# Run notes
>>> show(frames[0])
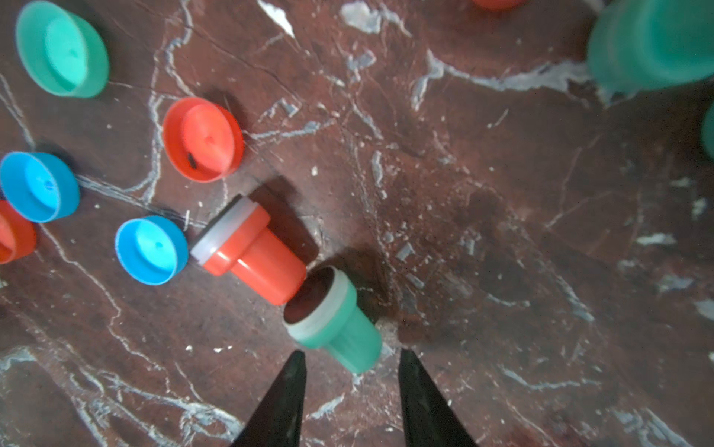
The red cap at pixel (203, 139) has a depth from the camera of 9 cm.
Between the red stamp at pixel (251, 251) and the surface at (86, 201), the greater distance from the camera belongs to the surface at (86, 201).
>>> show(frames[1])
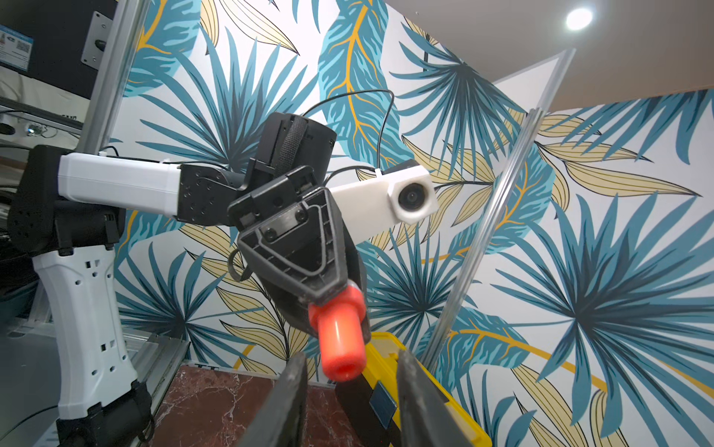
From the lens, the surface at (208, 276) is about 64 cm away.
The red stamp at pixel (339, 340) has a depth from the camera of 10 cm.
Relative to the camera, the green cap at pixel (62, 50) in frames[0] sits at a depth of 9 cm.
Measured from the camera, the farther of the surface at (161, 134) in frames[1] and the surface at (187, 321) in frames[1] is the surface at (187, 321) in frames[1].
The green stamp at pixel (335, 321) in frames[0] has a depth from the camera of 8 cm.
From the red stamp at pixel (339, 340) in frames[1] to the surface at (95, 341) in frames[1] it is 41 cm.
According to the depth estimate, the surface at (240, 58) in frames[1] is 56 cm from the camera.
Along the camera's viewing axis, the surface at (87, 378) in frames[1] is 31 cm out.
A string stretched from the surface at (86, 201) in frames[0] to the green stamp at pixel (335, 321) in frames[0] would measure 12 cm.
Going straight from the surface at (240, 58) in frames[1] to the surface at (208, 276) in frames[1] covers 49 cm.
